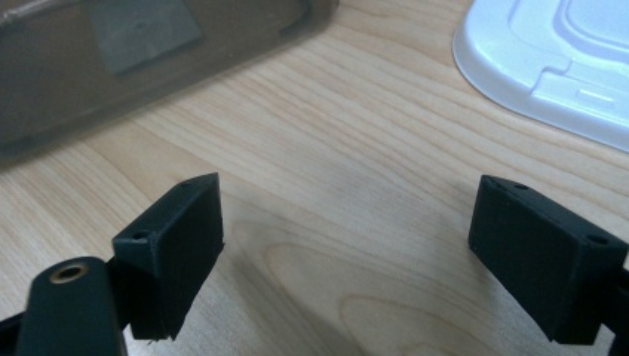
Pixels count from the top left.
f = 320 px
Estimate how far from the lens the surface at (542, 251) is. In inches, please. about 2.6 inches
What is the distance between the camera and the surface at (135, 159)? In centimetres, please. about 13.3 centimetres
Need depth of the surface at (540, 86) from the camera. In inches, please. about 4.7 inches
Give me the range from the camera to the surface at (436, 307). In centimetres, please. about 9.4 centimetres
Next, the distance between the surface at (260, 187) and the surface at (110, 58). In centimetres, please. about 12.0 centimetres
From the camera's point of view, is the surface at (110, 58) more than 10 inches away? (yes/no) no
